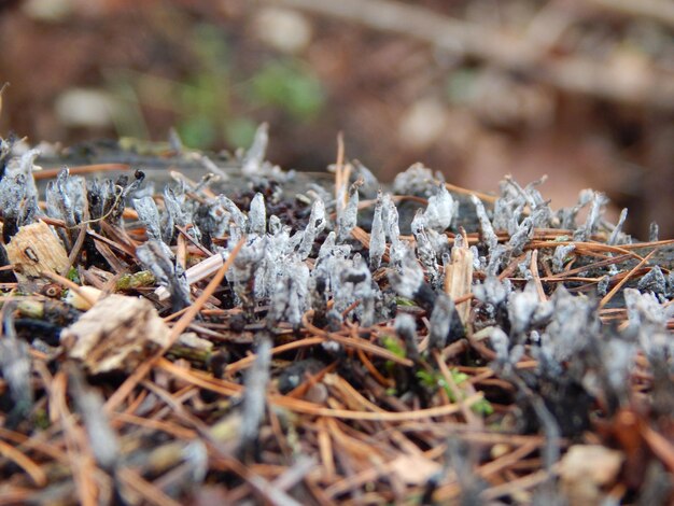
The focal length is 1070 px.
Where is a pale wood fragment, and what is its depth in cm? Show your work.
Position in the image: (115, 334)
Edge pixels: (66, 347), (163, 321)
Size in pixels = √((163 - 66)² + (347 - 321)²) = 100 px
Physical size ≈ 2.0 cm
Depth = focal length · physical size / size in pixels = 1070 · 2.0 / 100 = 21.4 cm
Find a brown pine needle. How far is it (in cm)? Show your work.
Position in the image: (172, 334)
Edge pixels: (108, 411), (243, 237)
Size in pixels = √((243 - 108)² + (411 - 237)²) = 220 px
Physical size ≈ 4.5 cm
Depth = focal length · physical size / size in pixels = 1070 · 4.5 / 220 = 21.9 cm
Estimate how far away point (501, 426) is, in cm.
21.2
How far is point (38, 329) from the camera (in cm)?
22.6
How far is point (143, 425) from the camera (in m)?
0.204
